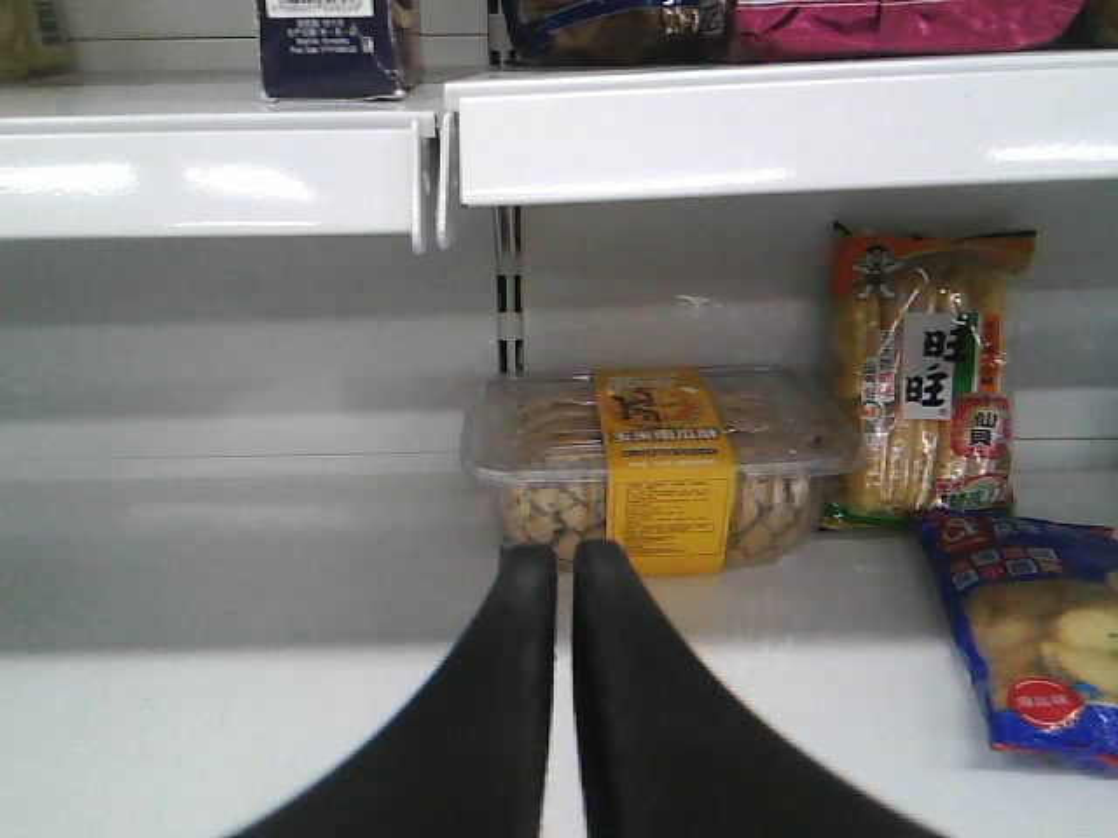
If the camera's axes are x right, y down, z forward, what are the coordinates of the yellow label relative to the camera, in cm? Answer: (6.4, 3.7, 50.3)
